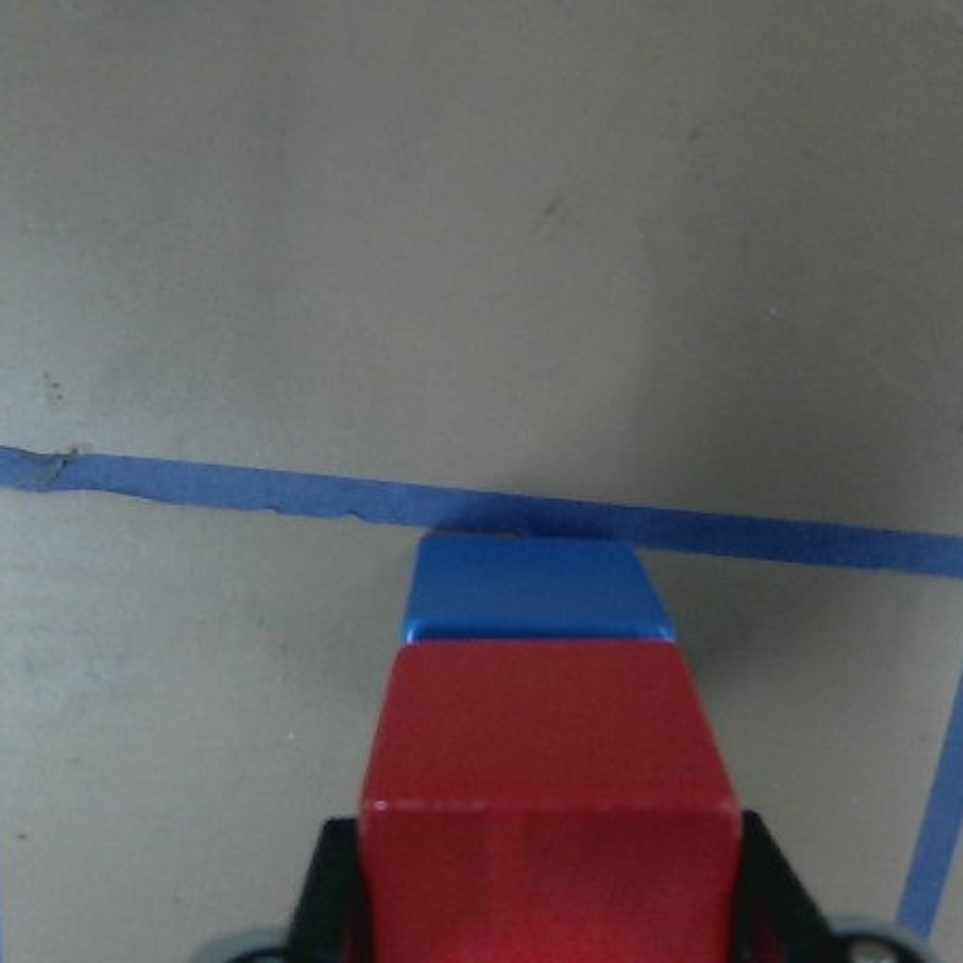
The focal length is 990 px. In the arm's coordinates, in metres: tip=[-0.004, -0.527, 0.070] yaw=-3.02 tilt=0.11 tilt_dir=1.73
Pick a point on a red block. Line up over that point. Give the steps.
Red block: pixel (552, 810)
Spot straight below the gripper: (538, 870)
Error right in the image ≈ 0.000 m
Error up in the image ≈ 0.027 m
Image right, in the arm's axes = (cos(yaw), sin(yaw)) = (cos(-3.02), sin(-3.02)) = (-0.993, -0.121)
Image up, in the arm's axes = (-sin(yaw), cos(yaw)) = (0.121, -0.993)
Move = error right · image right + error up · image up = 0.000 · (-0.993, -0.121) + 0.027 · (0.121, -0.993) = (0.003, -0.027) m
New position = tip + move = (-0.004, -0.527) + (0.003, -0.027) = (-0.001, -0.554) m
Distance to move = √(0.003² + (-0.027)²) = 0.027 m
Lined up already (within 0.02 m)? 0.027 ≥ 0.02, so no
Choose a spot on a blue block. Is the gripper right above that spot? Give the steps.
Blue block: pixel (482, 586)
Spot straight below the gripper: (538, 870)
Error right in the image ≈ -0.008 m
Error up in the image ≈ 0.036 m
Image right, in the arm's axes = (cos(yaw), sin(yaw)) = (cos(-3.02), sin(-3.02)) = (-0.993, -0.121)
Image up, in the arm's axes = (-sin(yaw), cos(yaw)) = (0.121, -0.993)
Move = error right · image right + error up · image up = -0.008 · (-0.993, -0.121) + 0.036 · (0.121, -0.993) = (0.012, -0.035) m
New position = tip + move = (-0.004, -0.527) + (0.012, -0.035) = (0.008, -0.562) m
Distance to move = √(0.012² + (-0.035)²) = 0.037 m
Lined up (within 0.02 m)? 0.037 ≥ 0.02, so no
